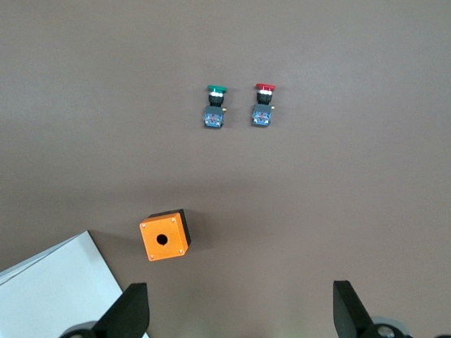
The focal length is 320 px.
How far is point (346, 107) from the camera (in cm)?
62.5
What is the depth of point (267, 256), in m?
0.677
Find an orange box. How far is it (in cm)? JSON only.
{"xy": [165, 232], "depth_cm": 60.0}
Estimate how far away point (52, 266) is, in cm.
52.7
